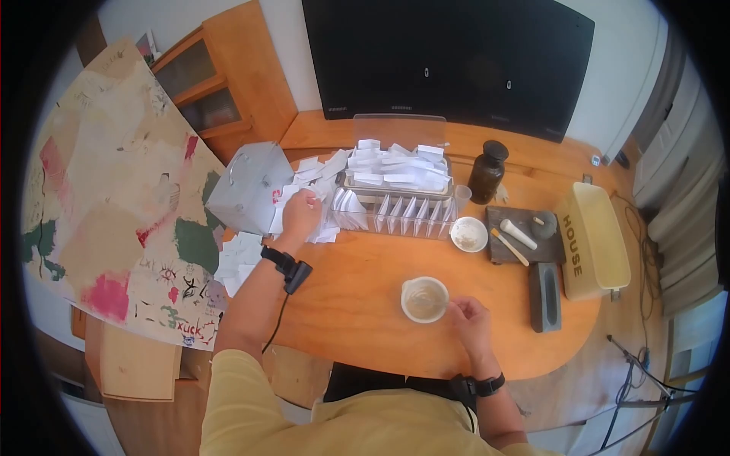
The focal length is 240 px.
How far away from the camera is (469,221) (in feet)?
1.827

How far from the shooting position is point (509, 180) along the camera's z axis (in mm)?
739

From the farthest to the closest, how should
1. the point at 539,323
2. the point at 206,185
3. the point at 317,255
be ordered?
the point at 206,185 > the point at 317,255 > the point at 539,323

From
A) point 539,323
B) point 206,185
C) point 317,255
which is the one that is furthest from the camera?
point 206,185

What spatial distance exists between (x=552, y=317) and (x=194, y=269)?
143.9cm

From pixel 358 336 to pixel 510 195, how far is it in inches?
23.11

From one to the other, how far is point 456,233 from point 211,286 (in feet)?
4.066

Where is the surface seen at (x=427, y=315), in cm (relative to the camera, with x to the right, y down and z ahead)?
(10.9, 18.0, 47.3)

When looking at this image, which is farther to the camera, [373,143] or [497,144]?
[373,143]

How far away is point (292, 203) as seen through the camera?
439 mm

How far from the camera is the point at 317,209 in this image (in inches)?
18.22

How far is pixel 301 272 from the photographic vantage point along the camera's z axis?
16.85 inches

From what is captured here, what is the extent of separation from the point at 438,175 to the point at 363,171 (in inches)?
6.83

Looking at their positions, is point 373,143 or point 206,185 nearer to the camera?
point 373,143

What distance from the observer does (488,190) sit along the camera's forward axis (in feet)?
1.730

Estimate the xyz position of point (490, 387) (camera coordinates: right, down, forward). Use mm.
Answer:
(200, 275, 307)

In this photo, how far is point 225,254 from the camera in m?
0.572

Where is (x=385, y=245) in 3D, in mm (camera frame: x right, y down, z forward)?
(20, 32, 558)

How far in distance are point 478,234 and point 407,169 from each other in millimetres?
239

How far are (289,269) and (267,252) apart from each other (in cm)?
5.0

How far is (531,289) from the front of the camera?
45.8cm

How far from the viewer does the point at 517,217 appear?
1.696ft

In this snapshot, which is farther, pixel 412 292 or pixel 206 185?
pixel 206 185
